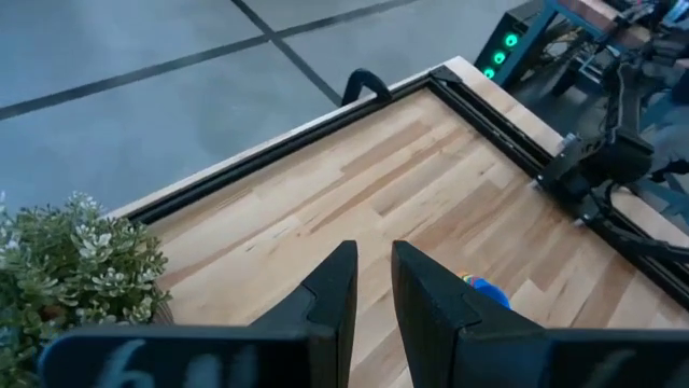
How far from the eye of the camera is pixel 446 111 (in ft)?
2.50

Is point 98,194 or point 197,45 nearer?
point 98,194

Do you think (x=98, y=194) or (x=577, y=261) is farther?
(x=98, y=194)

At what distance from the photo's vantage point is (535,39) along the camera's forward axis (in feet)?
5.51

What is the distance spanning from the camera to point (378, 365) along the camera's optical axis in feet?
1.46

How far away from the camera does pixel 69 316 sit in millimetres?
238

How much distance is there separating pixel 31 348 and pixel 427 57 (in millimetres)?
2539

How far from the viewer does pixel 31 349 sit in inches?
8.80

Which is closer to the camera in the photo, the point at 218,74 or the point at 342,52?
the point at 218,74

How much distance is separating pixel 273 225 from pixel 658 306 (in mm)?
670

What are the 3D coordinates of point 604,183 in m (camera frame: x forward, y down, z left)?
(0.679, -0.025, -0.507)

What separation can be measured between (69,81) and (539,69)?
268.0cm

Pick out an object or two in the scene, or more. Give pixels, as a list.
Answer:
- measuring cups (487,291)

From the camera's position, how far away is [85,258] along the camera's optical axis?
0.799ft

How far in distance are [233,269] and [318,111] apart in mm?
1497

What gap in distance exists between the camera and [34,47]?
65.82 inches

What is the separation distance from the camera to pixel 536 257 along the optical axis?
600 millimetres

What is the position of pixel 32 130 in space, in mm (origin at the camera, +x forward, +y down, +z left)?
(1442, -275, 1313)
